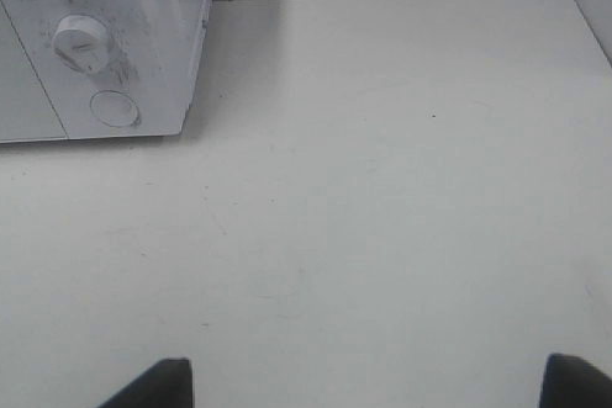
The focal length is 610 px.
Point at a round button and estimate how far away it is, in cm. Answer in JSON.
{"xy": [112, 107], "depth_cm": 49.0}
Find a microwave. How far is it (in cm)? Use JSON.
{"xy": [85, 52], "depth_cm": 43.3}
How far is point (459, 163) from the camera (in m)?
0.52
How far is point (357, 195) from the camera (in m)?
0.49
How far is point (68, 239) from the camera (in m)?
0.47
